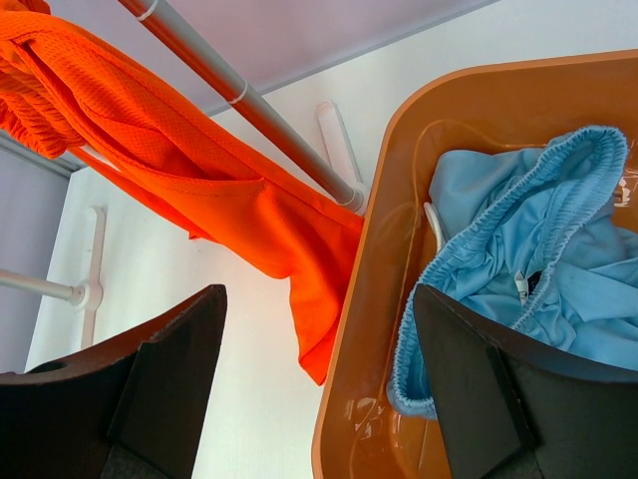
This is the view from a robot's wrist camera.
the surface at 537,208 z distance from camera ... 35.7 cm
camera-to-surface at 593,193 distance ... 31.6 cm
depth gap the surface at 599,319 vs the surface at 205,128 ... 12.6 cm
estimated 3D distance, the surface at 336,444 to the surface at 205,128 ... 24.4 cm
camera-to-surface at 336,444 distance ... 29.7 cm
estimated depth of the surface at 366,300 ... 33.2 cm
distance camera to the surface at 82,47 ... 15.1 cm
